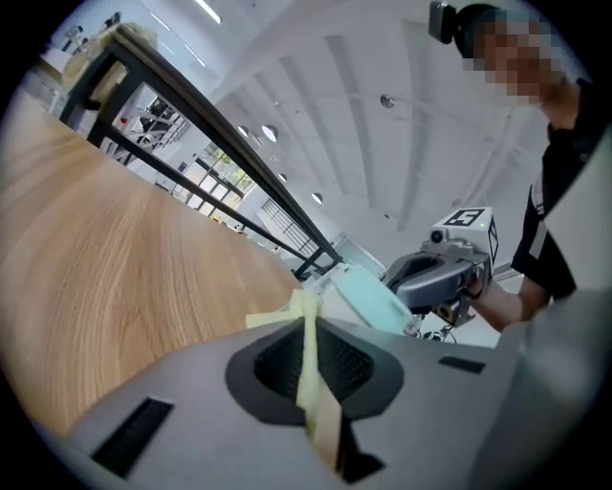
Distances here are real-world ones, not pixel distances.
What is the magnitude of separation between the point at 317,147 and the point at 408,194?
3401 mm

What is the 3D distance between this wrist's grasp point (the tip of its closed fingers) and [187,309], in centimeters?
16.7

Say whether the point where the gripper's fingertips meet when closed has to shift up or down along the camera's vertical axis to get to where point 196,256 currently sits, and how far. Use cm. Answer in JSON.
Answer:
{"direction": "up", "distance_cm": 3.5}

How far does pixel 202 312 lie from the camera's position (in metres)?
0.16

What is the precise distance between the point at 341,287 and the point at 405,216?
5.26 meters

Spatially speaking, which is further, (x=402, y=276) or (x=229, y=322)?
(x=229, y=322)

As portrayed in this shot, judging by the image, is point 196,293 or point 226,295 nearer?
point 196,293

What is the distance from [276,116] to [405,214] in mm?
5563

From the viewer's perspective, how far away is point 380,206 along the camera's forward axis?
4871mm

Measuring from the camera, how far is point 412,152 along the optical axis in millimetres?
2168

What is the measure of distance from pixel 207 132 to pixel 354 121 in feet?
12.11

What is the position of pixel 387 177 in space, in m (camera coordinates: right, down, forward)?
(2.290, -1.924, 3.490)

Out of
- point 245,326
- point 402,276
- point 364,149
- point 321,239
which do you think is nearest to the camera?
point 402,276

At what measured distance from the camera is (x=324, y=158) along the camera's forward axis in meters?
4.84

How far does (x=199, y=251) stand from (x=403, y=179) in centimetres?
427.9

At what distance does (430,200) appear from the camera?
2777mm

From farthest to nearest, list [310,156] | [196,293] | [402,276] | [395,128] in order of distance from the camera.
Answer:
1. [310,156]
2. [395,128]
3. [196,293]
4. [402,276]

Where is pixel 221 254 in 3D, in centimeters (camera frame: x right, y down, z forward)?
(-20.1, 1.9, 31.6)

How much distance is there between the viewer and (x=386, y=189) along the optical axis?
394.2 cm

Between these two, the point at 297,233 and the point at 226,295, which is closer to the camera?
the point at 226,295

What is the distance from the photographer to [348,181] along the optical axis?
5077 mm

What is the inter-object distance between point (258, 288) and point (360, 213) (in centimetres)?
607.3

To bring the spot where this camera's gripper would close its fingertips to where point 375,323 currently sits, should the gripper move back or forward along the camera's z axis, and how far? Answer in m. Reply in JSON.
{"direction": "back", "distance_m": 0.024}

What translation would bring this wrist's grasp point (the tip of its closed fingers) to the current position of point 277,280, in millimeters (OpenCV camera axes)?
(-100, 61, 354)

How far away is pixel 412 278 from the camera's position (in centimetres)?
12.2

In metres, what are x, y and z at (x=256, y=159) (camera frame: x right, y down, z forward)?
(-0.184, -0.328, 0.480)

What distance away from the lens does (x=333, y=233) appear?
21.280ft
